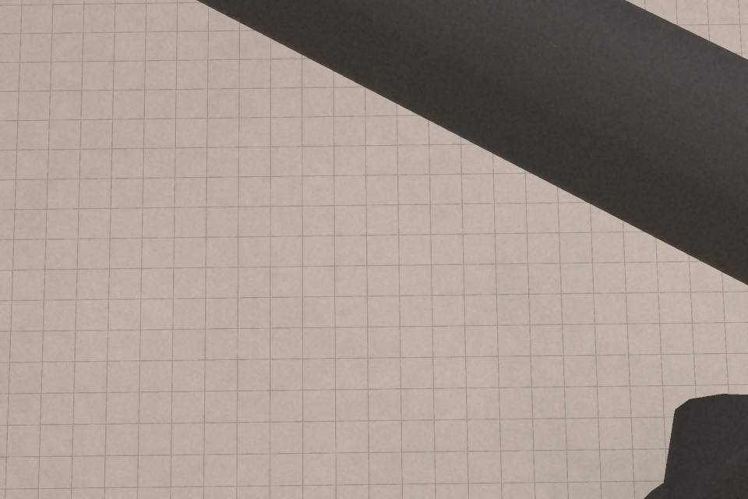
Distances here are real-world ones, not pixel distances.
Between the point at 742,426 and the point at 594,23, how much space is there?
0.714ft

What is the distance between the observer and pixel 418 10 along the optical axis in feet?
2.415

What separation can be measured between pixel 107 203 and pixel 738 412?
28.3 centimetres

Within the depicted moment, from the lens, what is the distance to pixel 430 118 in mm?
756

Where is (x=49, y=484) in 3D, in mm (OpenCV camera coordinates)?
(-118, 86, 1036)

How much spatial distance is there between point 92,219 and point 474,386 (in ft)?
0.517

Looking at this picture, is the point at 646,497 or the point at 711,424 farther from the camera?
the point at 646,497

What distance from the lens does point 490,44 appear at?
0.728 metres

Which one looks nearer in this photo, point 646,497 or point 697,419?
point 697,419

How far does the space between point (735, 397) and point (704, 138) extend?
0.709ft

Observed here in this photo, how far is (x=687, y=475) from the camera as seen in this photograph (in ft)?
2.975

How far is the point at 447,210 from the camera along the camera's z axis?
1.070 metres

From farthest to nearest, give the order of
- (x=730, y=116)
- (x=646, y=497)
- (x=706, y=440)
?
1. (x=646, y=497)
2. (x=706, y=440)
3. (x=730, y=116)

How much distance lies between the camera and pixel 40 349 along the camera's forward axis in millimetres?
1053

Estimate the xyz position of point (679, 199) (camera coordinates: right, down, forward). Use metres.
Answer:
(0.076, -0.013, 0.710)

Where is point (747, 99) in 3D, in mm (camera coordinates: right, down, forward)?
(93, -37, 708)

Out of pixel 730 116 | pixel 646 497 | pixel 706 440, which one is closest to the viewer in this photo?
pixel 730 116

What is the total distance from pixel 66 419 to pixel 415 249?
145 millimetres

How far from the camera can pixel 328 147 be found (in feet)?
3.540

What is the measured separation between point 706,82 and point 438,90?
72 millimetres

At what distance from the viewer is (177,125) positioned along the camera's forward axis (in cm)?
108.2

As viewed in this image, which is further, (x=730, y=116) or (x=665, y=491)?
(x=665, y=491)

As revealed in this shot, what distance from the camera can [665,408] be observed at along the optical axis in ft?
3.424
